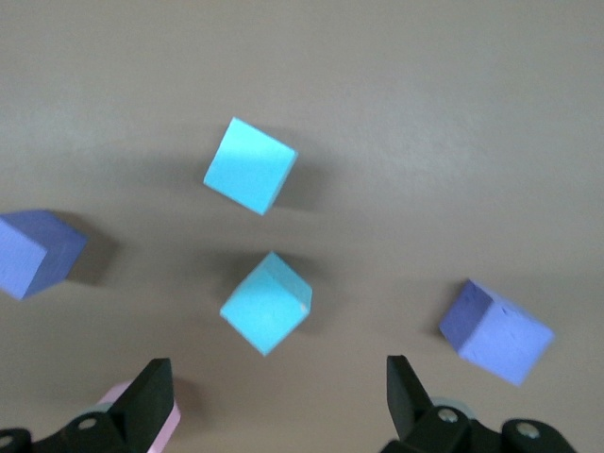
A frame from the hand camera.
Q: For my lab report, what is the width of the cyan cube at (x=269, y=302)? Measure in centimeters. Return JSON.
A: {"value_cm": 8}
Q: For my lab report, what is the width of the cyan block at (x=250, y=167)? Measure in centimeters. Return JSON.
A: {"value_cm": 6}
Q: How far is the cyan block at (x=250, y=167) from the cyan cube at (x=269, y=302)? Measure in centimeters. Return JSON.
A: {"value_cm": 12}
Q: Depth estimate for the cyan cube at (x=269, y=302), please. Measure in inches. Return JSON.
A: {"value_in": 13}
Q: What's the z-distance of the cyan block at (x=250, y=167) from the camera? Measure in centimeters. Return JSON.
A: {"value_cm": 31}
